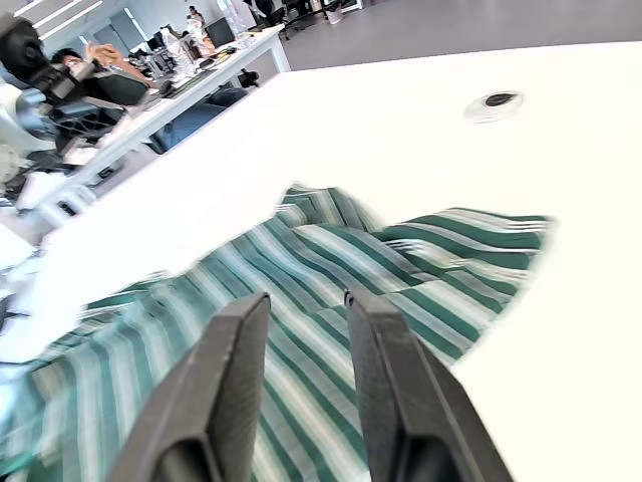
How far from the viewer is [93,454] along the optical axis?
0.750 ft

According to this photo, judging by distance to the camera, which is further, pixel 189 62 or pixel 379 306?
pixel 189 62

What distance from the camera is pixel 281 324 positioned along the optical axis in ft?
0.791

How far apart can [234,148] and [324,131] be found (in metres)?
0.201

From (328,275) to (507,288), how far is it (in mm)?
127

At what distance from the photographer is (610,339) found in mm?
162

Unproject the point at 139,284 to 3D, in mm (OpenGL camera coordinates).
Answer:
(-219, -27, -374)

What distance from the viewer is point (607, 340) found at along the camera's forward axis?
162 millimetres

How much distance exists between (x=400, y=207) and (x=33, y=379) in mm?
402

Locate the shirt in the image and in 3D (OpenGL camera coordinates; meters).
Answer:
(331, 261), at (0.011, 0.001, -0.262)

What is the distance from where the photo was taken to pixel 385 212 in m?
0.291

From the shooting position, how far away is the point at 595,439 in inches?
5.46

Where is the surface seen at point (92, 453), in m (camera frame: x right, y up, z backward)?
(-0.172, -0.145, -0.229)

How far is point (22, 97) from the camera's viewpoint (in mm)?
299

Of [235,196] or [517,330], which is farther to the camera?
[235,196]

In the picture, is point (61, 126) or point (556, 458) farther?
point (61, 126)

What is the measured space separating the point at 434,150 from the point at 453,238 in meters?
0.147

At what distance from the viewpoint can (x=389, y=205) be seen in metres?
0.297
